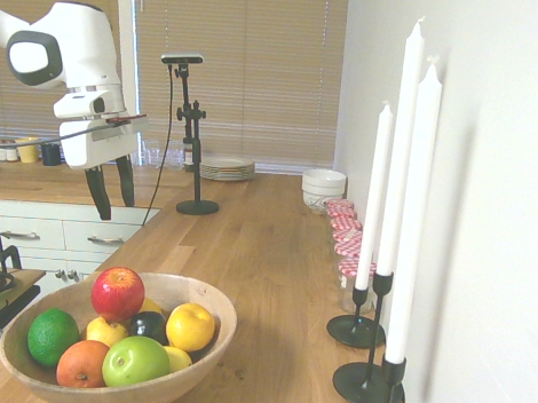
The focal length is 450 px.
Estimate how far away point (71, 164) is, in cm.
70.0
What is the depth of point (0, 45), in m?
0.839
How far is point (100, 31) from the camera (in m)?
0.708
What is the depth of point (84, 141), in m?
0.686
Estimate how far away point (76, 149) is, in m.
0.689
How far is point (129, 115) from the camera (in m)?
0.839
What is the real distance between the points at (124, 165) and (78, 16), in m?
0.255
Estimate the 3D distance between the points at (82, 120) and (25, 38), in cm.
16.2
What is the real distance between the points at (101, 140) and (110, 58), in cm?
13.2
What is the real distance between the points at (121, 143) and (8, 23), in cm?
30.9
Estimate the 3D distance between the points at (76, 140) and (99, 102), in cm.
7.3
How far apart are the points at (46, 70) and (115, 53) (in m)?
0.110
